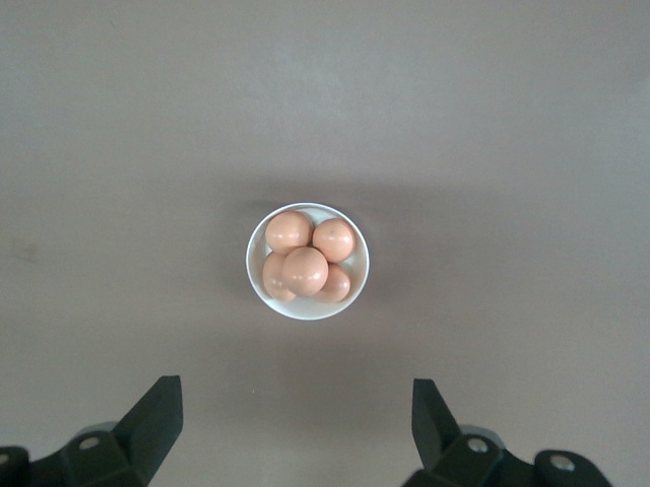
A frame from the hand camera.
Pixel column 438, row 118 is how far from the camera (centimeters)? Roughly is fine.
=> 38 centimeters
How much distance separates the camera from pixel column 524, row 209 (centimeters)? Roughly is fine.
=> 40 centimeters
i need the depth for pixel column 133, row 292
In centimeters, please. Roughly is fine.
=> 44 centimeters
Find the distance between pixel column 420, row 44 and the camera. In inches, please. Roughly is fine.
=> 14 inches
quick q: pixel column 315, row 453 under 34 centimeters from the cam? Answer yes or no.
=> no
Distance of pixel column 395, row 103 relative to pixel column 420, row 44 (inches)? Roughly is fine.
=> 2 inches
